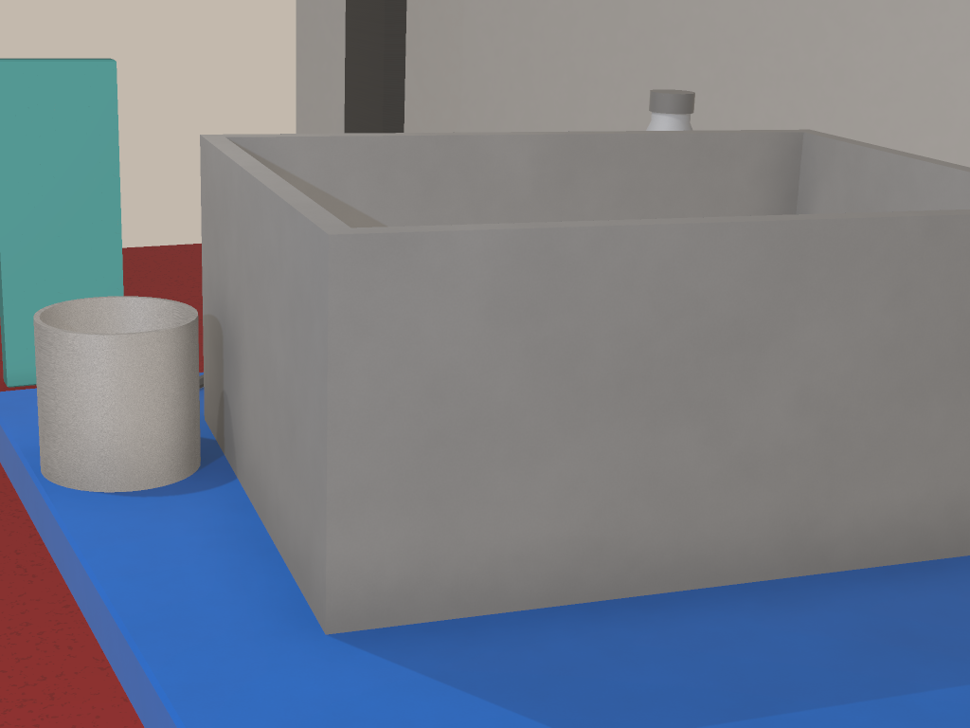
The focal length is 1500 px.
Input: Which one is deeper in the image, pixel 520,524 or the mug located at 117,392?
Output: The mug located at 117,392.
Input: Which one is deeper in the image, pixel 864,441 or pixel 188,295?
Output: Pixel 188,295.
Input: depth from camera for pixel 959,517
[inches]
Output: 28.6 inches.
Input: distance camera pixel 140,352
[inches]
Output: 30.0 inches.
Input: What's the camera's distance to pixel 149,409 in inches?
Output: 30.4 inches.
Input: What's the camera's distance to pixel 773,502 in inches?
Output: 27.0 inches.
